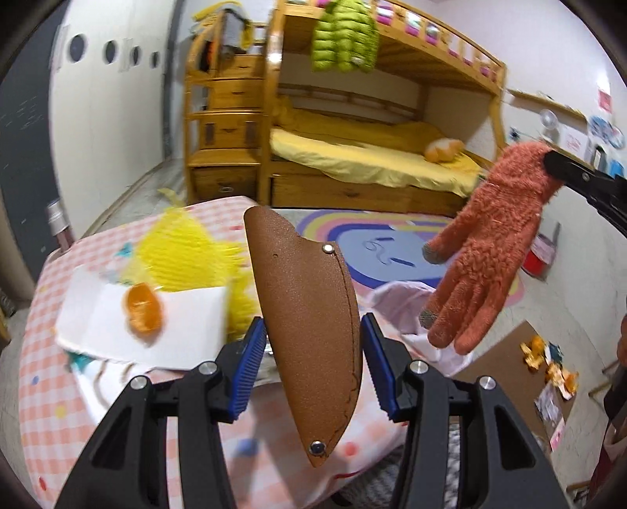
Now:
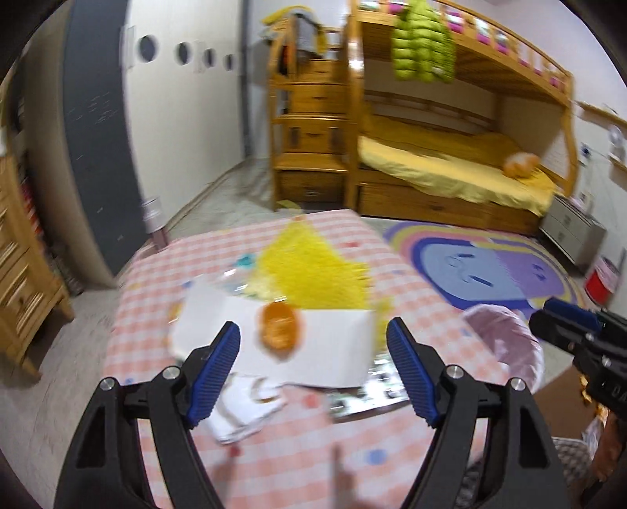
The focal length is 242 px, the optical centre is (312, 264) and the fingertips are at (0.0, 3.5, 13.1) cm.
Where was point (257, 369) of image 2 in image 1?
[127, 354]
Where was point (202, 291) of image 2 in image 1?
[82, 281]
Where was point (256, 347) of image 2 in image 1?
[126, 333]
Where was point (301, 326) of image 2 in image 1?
[162, 308]
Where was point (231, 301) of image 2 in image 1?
[107, 289]
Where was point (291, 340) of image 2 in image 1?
[153, 323]
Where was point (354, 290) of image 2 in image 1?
[222, 270]
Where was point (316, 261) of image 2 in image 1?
[187, 244]
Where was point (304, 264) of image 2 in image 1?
[176, 247]
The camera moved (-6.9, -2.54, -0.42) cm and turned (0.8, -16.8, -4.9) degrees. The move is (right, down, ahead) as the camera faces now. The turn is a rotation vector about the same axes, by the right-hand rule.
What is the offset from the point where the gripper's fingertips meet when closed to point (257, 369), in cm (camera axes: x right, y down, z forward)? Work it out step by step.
Match in image 1: (127, 354)
Lens distortion: too large to triangulate
Depth ~ 20.6 cm
Right of the camera ~ -5.2 cm
Down from the camera ~ 9.7 cm
Offset = (right, down, depth) - fingertips = (-5.2, 9.7, 20.6) - (0.0, 3.5, 13.1) = (-5.2, 6.2, 7.5) cm
If I closed now, would that point be between the fingertips? no
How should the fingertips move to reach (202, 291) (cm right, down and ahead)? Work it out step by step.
Match in image 1: (82, 281)
Lens distortion: too large to triangulate
Depth ~ 22.6 cm
Right of the camera ~ -11.1 cm
Down from the camera ~ 2.7 cm
Offset = (right, down, depth) - fingertips = (-11.1, 2.7, 22.6) - (0.0, 3.5, 13.1) = (-11.1, -0.8, 9.5) cm
If I closed now, would that point be between the fingertips? no
